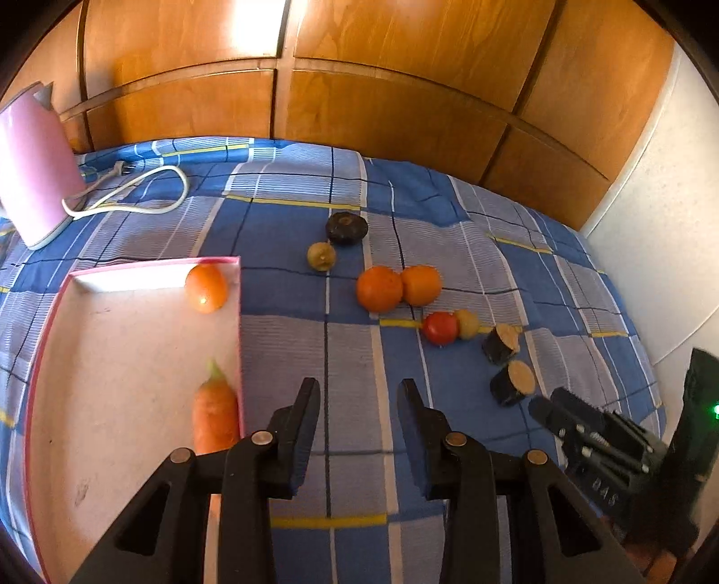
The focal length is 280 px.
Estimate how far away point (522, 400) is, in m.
0.22
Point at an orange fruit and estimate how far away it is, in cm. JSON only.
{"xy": [378, 285], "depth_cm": 22.3}
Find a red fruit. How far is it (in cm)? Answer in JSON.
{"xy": [440, 327], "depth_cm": 22.4}
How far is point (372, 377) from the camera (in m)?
0.20
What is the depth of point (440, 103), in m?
0.33
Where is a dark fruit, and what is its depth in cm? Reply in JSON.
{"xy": [345, 227], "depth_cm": 27.0}
